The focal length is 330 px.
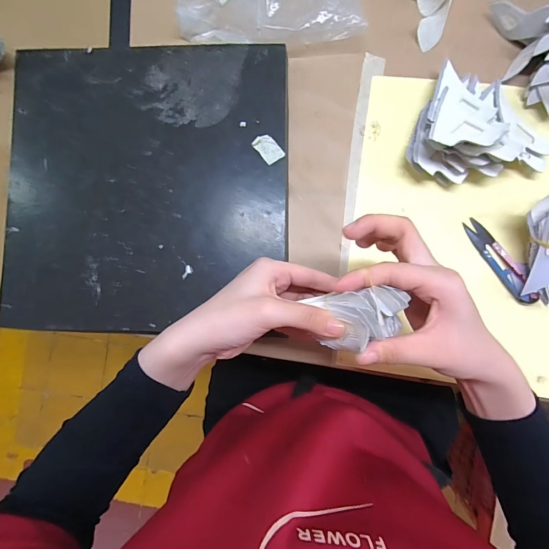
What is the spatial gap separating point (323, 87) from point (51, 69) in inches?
11.64

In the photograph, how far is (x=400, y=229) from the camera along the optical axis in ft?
0.766

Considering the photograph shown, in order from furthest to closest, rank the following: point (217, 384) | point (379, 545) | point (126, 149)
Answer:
1. point (217, 384)
2. point (126, 149)
3. point (379, 545)

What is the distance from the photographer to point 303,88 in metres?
0.359

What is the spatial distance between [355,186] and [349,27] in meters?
0.162

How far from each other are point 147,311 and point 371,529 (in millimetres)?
264

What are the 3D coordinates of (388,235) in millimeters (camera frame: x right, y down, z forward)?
(83, -28, 237)

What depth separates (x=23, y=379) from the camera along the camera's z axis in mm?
1099

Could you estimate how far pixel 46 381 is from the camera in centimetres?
113.0

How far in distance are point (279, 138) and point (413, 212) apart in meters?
0.161

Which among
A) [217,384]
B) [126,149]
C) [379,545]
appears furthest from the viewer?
[217,384]

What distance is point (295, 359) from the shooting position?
35.0cm

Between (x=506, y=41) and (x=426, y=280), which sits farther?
(x=506, y=41)

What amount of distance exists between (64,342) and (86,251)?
100.5cm

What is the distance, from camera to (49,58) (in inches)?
13.96

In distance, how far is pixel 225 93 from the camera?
34.3cm

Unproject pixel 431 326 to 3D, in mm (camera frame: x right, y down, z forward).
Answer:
(107, 36, 223)

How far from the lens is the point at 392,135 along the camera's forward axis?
35.2 cm

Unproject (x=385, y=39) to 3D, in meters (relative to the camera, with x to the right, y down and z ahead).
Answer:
(0.122, -0.257, 0.357)

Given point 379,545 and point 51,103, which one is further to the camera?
point 51,103

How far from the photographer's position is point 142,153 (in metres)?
0.341

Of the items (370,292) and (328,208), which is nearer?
(370,292)

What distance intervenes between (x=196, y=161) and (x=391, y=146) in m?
0.209
